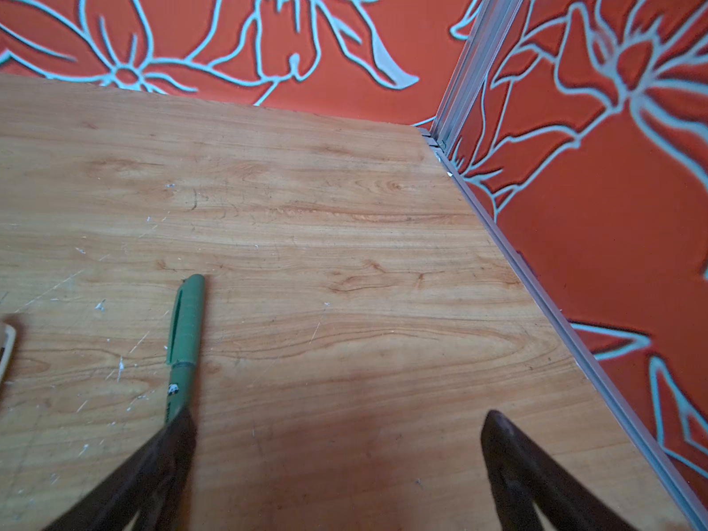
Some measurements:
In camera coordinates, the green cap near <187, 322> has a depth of 17 centimetres.
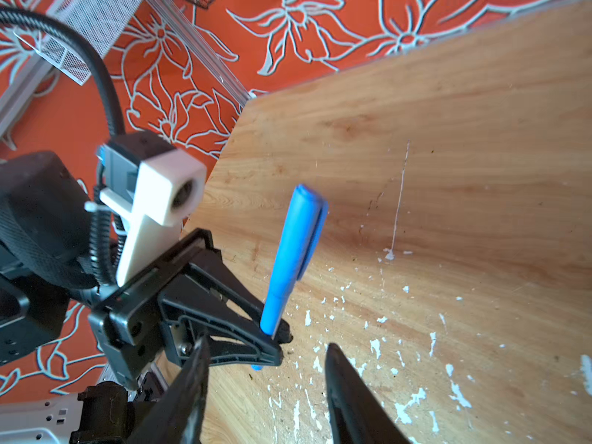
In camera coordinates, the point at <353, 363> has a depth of 31 centimetres.
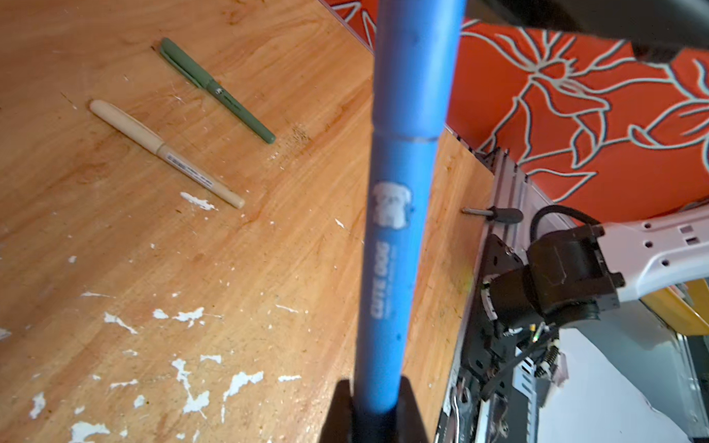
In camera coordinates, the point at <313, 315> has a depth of 32 centimetres.
